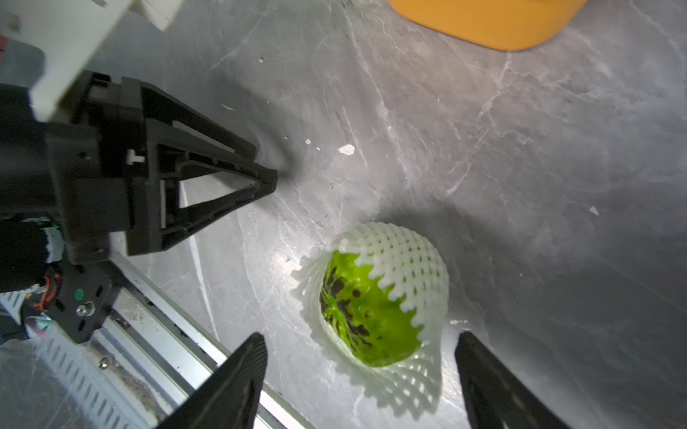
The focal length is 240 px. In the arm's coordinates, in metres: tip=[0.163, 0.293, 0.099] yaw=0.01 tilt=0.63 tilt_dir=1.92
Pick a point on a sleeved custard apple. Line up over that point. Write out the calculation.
Sleeved custard apple: pixel (368, 315)
Where the gripper would land: (364, 328)
Offset right in the image ~ 0.001 m
Offset up in the image ~ 0.006 m
Image right, in the arm's axes = (cos(yaw), sin(yaw)) = (cos(0.01), sin(0.01)) = (1.000, 0.010)
Image up, in the arm's axes = (-sin(yaw), cos(yaw)) = (-0.010, 1.000)
Move = offset right * image right + offset up * image up = 0.001 * (1.000, 0.010) + 0.006 * (-0.010, 1.000) = (0.001, 0.006) m
Target = tip + move = (0.163, 0.293) + (0.001, 0.006) = (0.164, 0.299) m
Distance to move = sqrt(0.001**2 + 0.006**2) = 0.006 m
Already lined up (within 0.02 m)? 0.006 < 0.02, so yes
